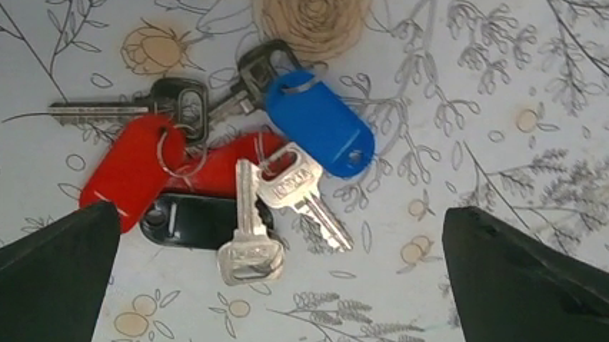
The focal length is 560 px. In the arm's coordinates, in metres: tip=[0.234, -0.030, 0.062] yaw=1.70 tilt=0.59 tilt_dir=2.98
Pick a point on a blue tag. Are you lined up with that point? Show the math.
Blue tag: at (312, 116)
Spot straight below the gripper: (254, 158)
Error right in the picture ≈ 0.021 m
Error up in the picture ≈ 0.014 m
Picture right, in the arm's axes = (cos(yaw), sin(yaw)) = (cos(1.70), sin(1.70)) = (-0.129, 0.992)
Picture up, in the arm's axes = (-sin(yaw), cos(yaw)) = (-0.992, -0.129)
Move = error right · picture right + error up · picture up = 0.021 · (-0.129, 0.992) + 0.014 · (-0.992, -0.129) = (-0.017, 0.019) m
Goal = tip + move = (0.234, -0.030) + (-0.017, 0.019) = (0.217, -0.011) m
Distance to move = √((-0.017)² + 0.019²) = 0.025 m
Lined up (within 0.02 m)? 0.025 ≥ 0.02, so no
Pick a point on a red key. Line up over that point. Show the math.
Red key: at (127, 178)
Spot straight below the gripper: (254, 158)
Error right in the picture ≈ -0.043 m
Error up in the picture ≈ -0.005 m
Picture right, in the arm's axes = (cos(yaw), sin(yaw)) = (cos(1.70), sin(1.70)) = (-0.129, 0.992)
Picture up, in the arm's axes = (-sin(yaw), cos(yaw)) = (-0.992, -0.129)
Move = error right · picture right + error up · picture up = -0.043 · (-0.129, 0.992) + (-0.005) · (-0.992, -0.129) = (0.011, -0.042) m
Goal = tip + move = (0.234, -0.030) + (0.011, -0.042) = (0.245, -0.072) m
Distance to move = √(0.011² + (-0.042)²) = 0.043 m
Lined up before moving (within 0.02 m)? 0.043 ≥ 0.02, so no
